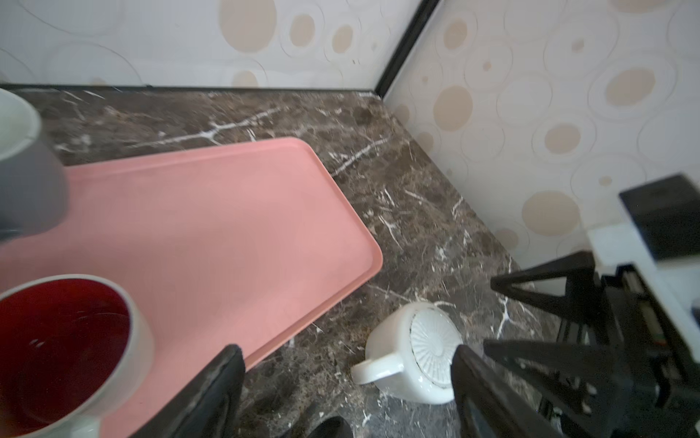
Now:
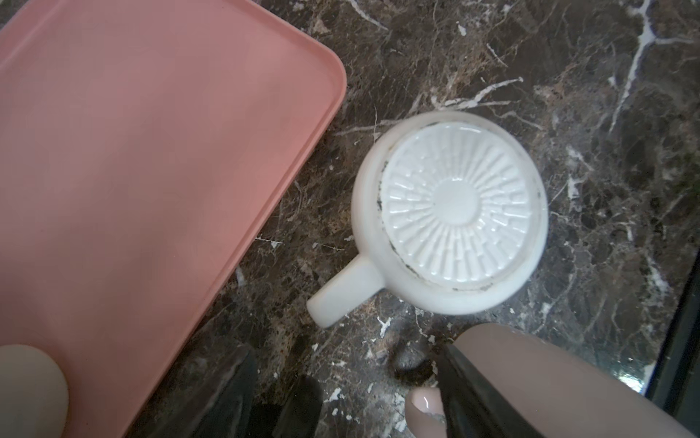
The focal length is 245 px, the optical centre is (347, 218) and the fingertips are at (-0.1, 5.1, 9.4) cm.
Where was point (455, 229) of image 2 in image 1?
[434, 356]
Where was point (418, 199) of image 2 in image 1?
[423, 336]
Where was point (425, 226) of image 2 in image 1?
[424, 349]
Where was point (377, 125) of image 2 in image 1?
[388, 291]
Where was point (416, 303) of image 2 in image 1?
[413, 388]
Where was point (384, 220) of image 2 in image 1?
[411, 338]
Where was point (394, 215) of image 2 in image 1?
[413, 338]
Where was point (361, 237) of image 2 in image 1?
[400, 341]
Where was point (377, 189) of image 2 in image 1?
[410, 324]
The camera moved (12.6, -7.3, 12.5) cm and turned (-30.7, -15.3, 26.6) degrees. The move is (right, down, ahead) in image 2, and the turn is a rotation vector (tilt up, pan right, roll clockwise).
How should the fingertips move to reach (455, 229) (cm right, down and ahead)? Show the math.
In image 1: (434, 356)
Lens distortion: small
Without the rotation = (434, 356) rotated by (30.7, 15.3, -26.6) degrees = (531, 155)
Shift in x = 531 - 455 = 76 px
Pixels from centre = 531 - 347 = 184 px
Depth = (focal length * move right - pixels from centre * move ahead) / shift = (245 * 12.6 - 184 * 12.5) / 76 = (3087 - 2300) / 76 = 787 / 76 = 10.4 cm
Right of the camera = (x - centre x) * depth / focal length = (455 - 347) * 10.4 / 245 = 4.6 cm
Down from the camera = (y - centre y) * depth / focal length = (229 - 218) * 10.4 / 245 = 0.5 cm
From the fingertips = (right, down, depth) - fingertips = (4.6, 0.5, 10.4) - (-0.1, 5.1, 9.4) = (4.7, -4.6, 1.0) cm
Between the fingers? no
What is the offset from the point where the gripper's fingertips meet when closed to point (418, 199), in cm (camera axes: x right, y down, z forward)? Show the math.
In image 1: (423, 336)
Lens distortion: small
Without the rotation = (423, 336) rotated by (30.7, 15.3, -26.6) degrees = (513, 141)
Shift in x = 513 - 418 = 95 px
Pixels from centre = 513 - 347 = 166 px
Depth = (focal length * move right - pixels from centre * move ahead) / shift = (245 * 12.6 - 166 * 12.5) / 95 = (3087 - 2075) / 95 = 1012 / 95 = 10.7 cm
Right of the camera = (x - centre x) * depth / focal length = (418 - 347) * 10.7 / 245 = 3.1 cm
Down from the camera = (y - centre y) * depth / focal length = (199 - 218) * 10.7 / 245 = -0.8 cm
From the fingertips = (right, down, depth) - fingertips = (3.1, -0.8, 10.7) - (-0.1, 5.1, 9.4) = (3.2, -5.9, 1.3) cm
Between the fingers? no
